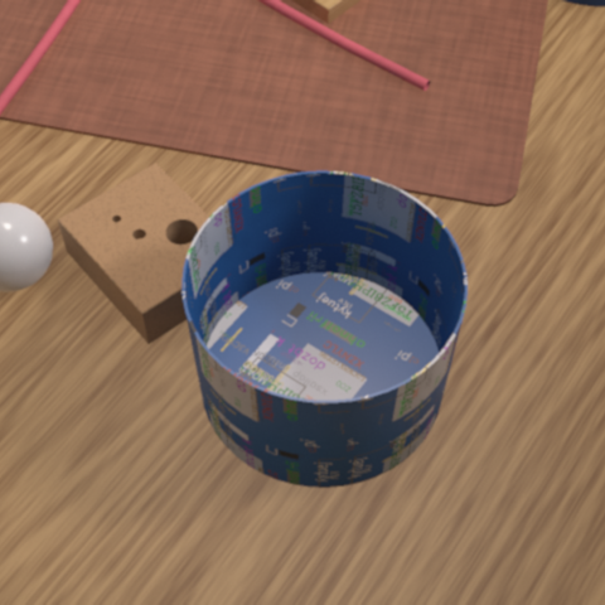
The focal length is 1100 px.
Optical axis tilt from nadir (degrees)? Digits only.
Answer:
35
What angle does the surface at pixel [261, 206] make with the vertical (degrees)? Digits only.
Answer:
1
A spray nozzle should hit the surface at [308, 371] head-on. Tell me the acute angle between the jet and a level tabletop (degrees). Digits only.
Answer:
90
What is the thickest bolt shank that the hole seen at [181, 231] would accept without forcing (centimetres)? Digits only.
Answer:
1.6
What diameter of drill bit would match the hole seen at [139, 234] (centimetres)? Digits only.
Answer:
0.6
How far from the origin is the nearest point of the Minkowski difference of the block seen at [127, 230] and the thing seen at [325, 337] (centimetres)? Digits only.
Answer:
0.9
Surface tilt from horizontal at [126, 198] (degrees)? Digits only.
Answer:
0
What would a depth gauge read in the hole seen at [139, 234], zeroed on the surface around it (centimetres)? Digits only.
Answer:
0.7
